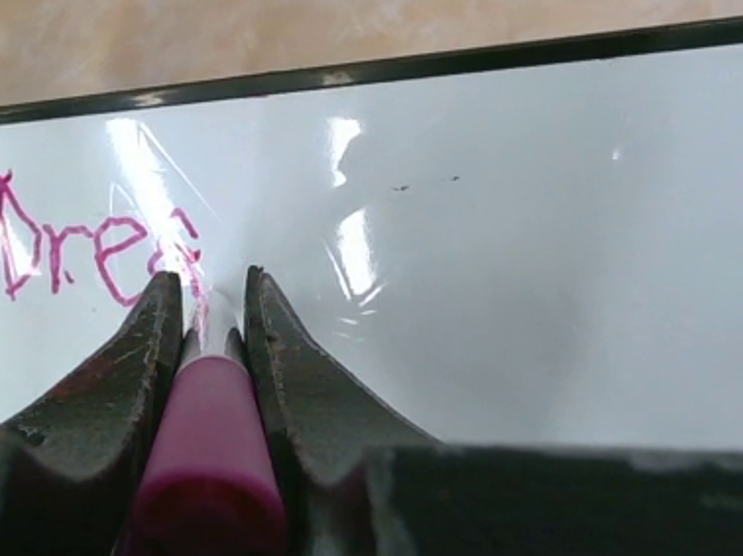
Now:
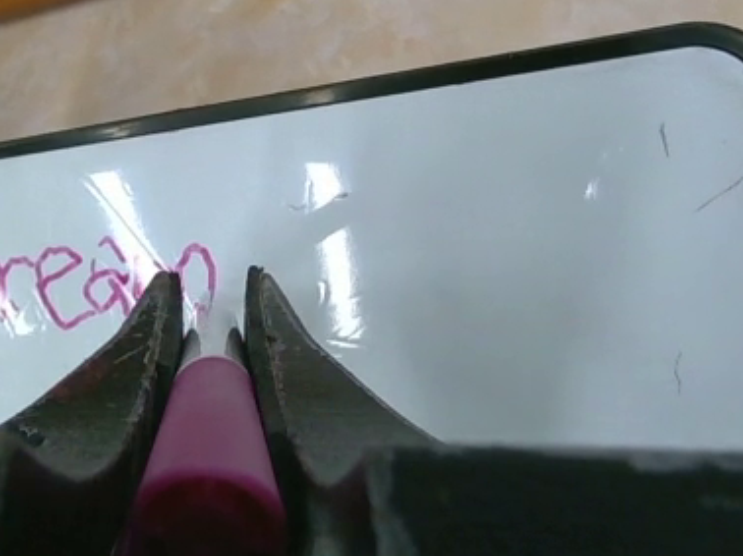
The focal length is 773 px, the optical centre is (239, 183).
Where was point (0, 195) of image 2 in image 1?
[58, 158]
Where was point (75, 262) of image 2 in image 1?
[139, 234]
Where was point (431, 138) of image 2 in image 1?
[563, 118]
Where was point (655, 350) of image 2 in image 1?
out of view
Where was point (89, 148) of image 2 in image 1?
[161, 111]
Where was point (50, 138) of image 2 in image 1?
[116, 98]
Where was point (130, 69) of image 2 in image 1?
[174, 18]
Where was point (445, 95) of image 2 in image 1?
[584, 70]
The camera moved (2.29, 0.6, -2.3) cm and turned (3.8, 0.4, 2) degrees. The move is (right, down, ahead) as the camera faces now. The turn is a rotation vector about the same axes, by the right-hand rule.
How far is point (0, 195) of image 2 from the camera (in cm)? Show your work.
In image 1: (58, 158)
Lens distortion: small
With the camera's turn undone = (58, 158) rotated by (-3.8, -0.4, -2) degrees = (52, 216)
Disparity in x = 52 - 0 = 52 px
Pixels from centre = 52 - 239 = -187 px
Depth = (focal length * move right - pixels from centre * move ahead) / disparity = (773 * 2.29 - (-187) * (-2.3)) / 52 = (1770.17 - 430.1) / 52 = 1340.07 / 52 = 25.8 cm
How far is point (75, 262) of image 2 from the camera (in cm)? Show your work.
In image 1: (139, 234)
Lens distortion: small
With the camera's turn undone = (139, 234) rotated by (-3.8, -0.4, -2) degrees = (136, 289)
Disparity in x = 136 - 75 = 61 px
Pixels from centre = 136 - 239 = -103 px
Depth = (focal length * move right - pixels from centre * move ahead) / disparity = (773 * 2.29 - (-103) * (-2.3)) / 61 = (1770.17 - 236.9) / 61 = 1533.27 / 61 = 25.1 cm
